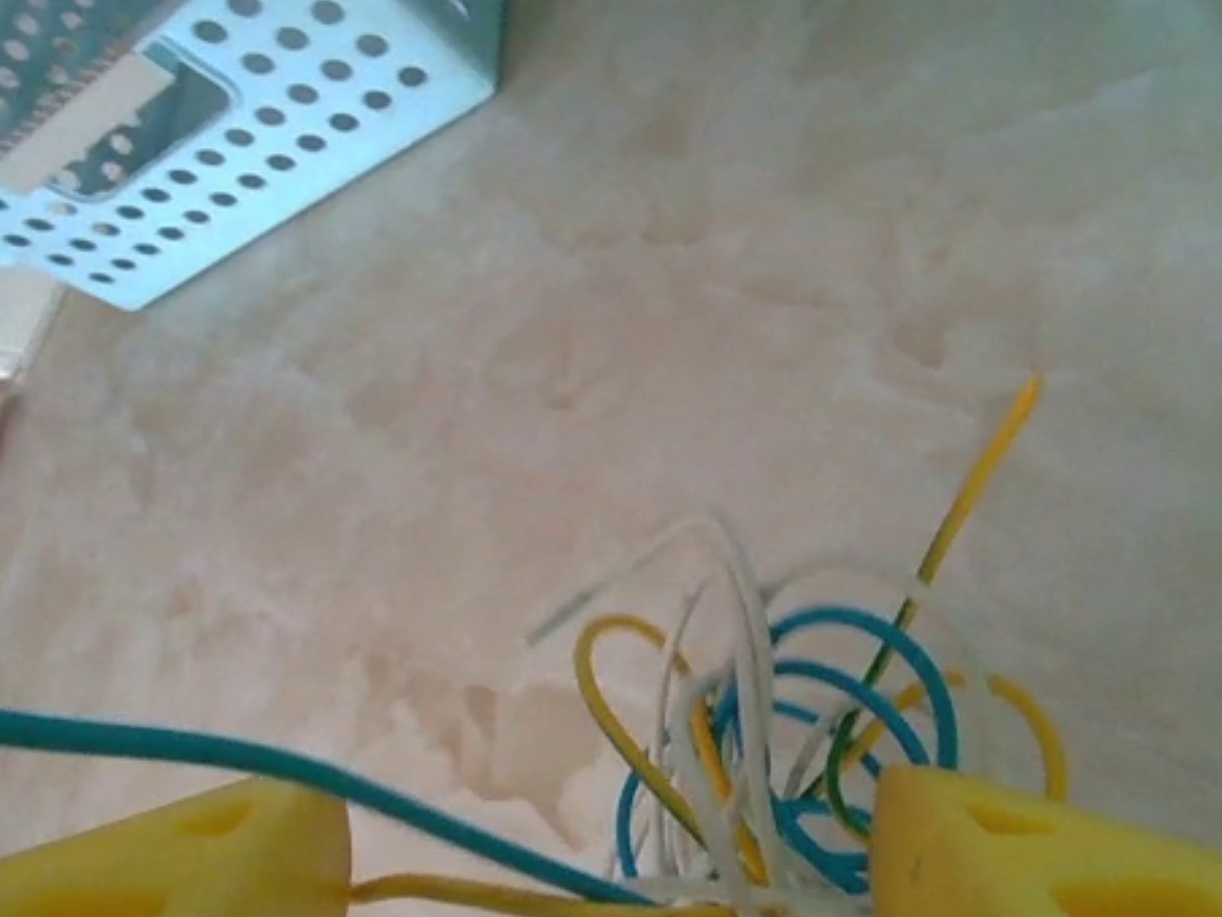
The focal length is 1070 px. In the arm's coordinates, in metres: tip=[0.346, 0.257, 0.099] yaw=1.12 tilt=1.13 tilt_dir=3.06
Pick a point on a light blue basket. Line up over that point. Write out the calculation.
Light blue basket: pixel (247, 1)
Where the gripper would land: (800, 870)
Gap right in the picture ≈ -0.119 m
Gap up in the picture ≈ 0.214 m
Picture right, in the arm's axes = (cos(yaw), sin(yaw)) = (cos(1.12), sin(1.12)) = (0.436, 0.900)
Picture up, in the arm's axes = (-sin(yaw), cos(yaw)) = (-0.900, 0.436)
Move = gap right * picture right + gap up * picture up = -0.119 * (0.436, 0.900) + 0.214 * (-0.900, 0.436) = (-0.244, -0.014) m
New position = tip + move = (0.346, 0.257) + (-0.244, -0.014) = (0.102, 0.243) m
Length of the move = sqrt((-0.244)^2 + (-0.014)^2) = 0.244 m
Lined up to begin with (within 0.02 m)? 0.244 >= 0.02, so no
